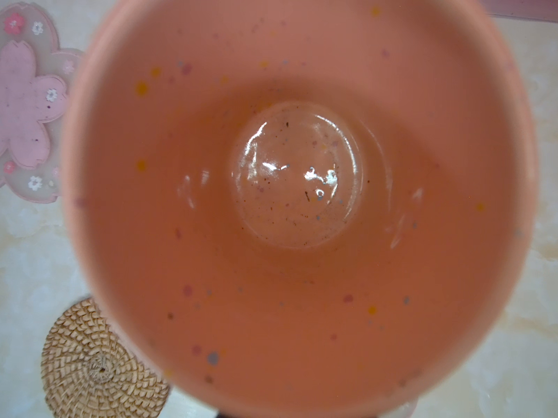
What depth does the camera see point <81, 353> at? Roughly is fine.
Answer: Looks like 8 in.
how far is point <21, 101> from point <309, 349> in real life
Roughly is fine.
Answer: Around 11 in.
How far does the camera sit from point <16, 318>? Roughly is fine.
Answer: Its depth is about 9 in.
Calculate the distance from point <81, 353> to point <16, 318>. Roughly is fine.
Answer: About 3 in.
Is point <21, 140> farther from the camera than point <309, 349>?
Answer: Yes.
